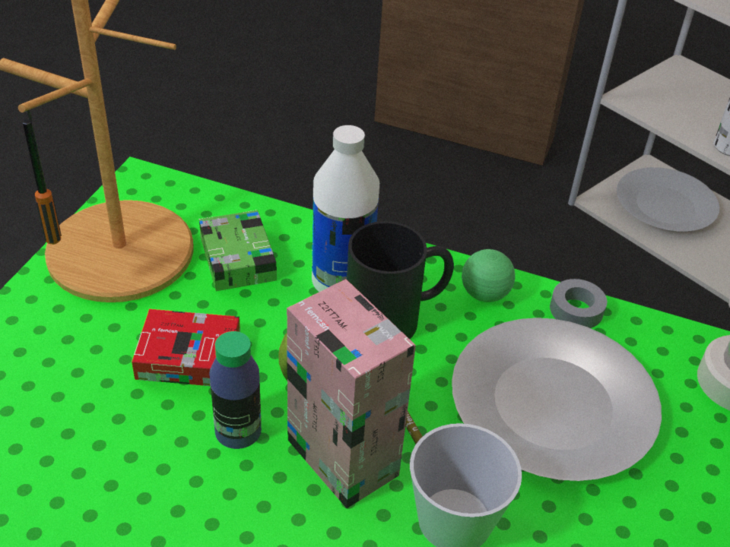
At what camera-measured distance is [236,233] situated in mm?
1067

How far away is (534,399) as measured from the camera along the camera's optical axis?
949 mm

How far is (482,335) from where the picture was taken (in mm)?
990

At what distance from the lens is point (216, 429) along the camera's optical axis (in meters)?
0.89

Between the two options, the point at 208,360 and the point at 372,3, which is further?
the point at 372,3

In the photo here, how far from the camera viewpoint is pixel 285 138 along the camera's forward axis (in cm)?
231.8

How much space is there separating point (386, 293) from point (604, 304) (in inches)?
9.85

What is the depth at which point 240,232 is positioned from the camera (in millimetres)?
1068

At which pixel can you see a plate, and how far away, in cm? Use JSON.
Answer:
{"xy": [559, 397], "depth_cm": 95.2}

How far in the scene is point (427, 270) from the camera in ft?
3.55

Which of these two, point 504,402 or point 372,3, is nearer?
point 504,402

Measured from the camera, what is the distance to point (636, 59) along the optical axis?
2.67m

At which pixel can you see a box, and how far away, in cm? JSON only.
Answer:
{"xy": [179, 346], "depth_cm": 94.5}

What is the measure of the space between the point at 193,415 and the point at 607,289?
1265 mm

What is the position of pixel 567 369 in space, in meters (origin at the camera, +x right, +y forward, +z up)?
(0.204, 0.979, -0.097)

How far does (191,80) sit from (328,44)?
15.93 inches

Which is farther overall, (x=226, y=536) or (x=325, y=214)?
(x=325, y=214)

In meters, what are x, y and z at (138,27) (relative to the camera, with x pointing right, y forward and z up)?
(-0.619, 2.658, 0.673)

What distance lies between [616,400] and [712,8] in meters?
1.05
